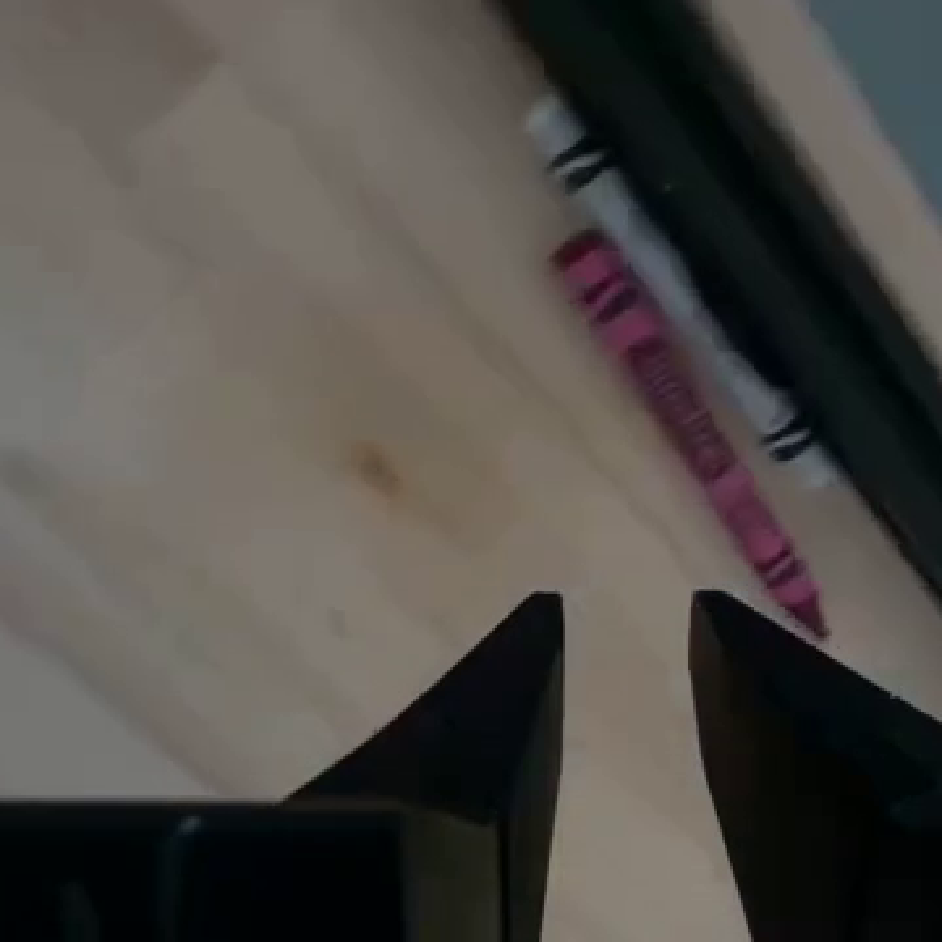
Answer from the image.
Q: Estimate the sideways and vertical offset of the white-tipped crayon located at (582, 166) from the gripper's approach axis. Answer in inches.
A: It's 0.2 in left and 2.1 in up in the gripper's frame.
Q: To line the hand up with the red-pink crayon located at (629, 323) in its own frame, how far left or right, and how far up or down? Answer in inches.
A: To center the red-pink crayon located at (629, 323) on the tool axis, the gripper moves 0.1 in right and 1.1 in up.
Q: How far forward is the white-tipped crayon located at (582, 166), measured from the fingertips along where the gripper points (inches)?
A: Approx. 1.9 in.
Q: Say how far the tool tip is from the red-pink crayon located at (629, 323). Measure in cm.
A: It's 5.6 cm.
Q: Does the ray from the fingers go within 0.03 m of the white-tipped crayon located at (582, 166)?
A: no
